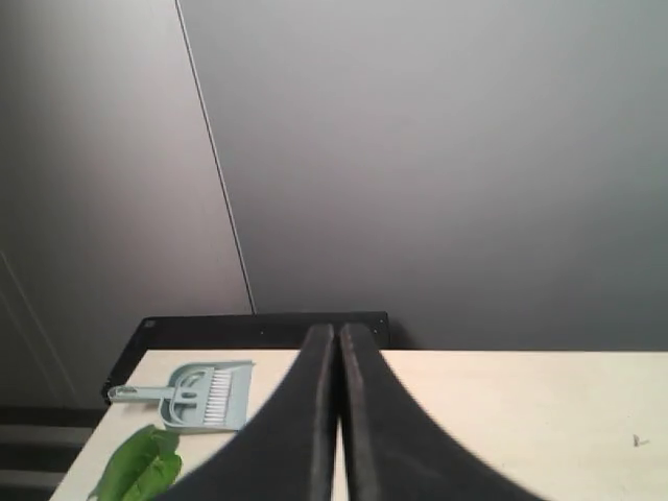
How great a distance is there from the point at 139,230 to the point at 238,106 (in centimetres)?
33.0

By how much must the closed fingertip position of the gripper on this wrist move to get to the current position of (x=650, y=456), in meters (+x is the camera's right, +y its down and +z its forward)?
(0.336, 0.210, 0.430)

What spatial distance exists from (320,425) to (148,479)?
2.000 feet

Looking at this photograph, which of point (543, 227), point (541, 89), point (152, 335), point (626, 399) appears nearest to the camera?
point (626, 399)

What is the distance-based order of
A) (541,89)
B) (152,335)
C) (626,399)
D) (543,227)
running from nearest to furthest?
(626,399), (541,89), (543,227), (152,335)

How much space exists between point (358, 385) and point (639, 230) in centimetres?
97.6

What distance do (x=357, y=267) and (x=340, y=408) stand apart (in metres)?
0.932

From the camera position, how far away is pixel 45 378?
1.311m

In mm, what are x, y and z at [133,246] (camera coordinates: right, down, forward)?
(-401, 37, 1043)

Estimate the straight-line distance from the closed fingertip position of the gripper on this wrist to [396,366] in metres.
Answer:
0.609

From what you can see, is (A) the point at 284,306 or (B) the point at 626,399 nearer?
(B) the point at 626,399

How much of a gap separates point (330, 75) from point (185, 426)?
564 millimetres

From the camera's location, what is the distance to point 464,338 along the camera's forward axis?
107.7 centimetres

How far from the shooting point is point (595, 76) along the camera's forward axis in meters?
0.789

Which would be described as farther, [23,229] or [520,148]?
[23,229]

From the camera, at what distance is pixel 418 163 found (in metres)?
0.901

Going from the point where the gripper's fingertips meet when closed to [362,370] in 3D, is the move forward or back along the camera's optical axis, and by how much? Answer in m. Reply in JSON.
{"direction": "back", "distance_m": 0.027}

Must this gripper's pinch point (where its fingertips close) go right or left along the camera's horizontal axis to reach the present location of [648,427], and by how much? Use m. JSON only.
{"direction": "right", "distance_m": 0.352}

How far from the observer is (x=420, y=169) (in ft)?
2.970

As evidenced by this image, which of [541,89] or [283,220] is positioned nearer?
[541,89]

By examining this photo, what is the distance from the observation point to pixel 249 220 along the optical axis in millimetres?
1012

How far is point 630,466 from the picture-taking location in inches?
21.36

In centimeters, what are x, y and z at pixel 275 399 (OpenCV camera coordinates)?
(-0.9, 2.8, 8.4)

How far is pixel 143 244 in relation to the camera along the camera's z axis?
103.7 centimetres

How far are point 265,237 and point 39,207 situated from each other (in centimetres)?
44.8

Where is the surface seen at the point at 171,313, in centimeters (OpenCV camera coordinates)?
(-35.1, 18.6, 113.1)

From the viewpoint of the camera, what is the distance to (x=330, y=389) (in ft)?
0.289
